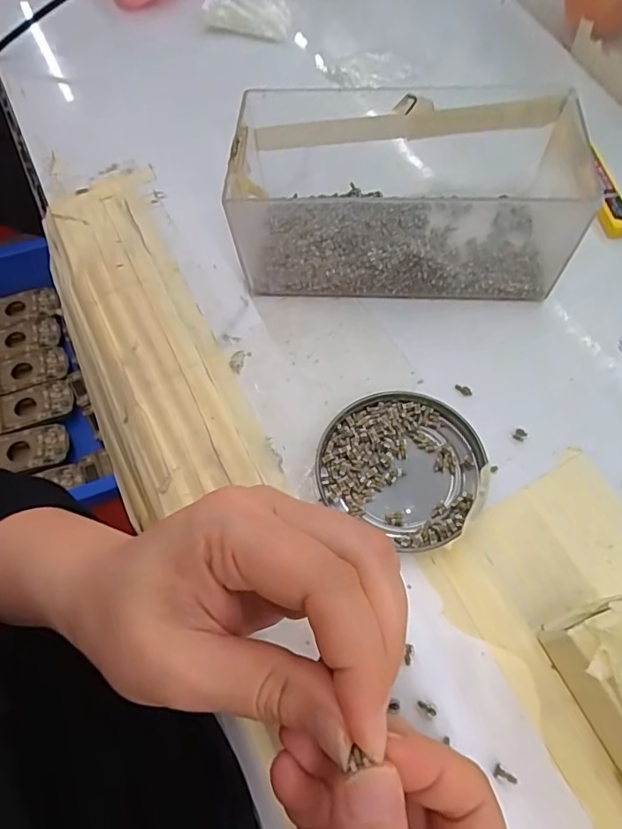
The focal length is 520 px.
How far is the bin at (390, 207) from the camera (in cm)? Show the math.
Endpoints: (222, 193), (602, 193)
True size ≈ 21.9 cm
Size in pixels = 602 - 222 = 380 px
Distance = focal length * true size / size in pixels = 520 * 21.9 / 380 = 30.0 cm
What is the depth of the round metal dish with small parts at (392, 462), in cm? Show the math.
Endpoints: (314, 471), (490, 471)
True size ≈ 8.6 cm
Size in pixels = 490 - 314 = 176 px
Distance = focal length * true size / size in pixels = 520 * 8.6 / 176 = 25.4 cm
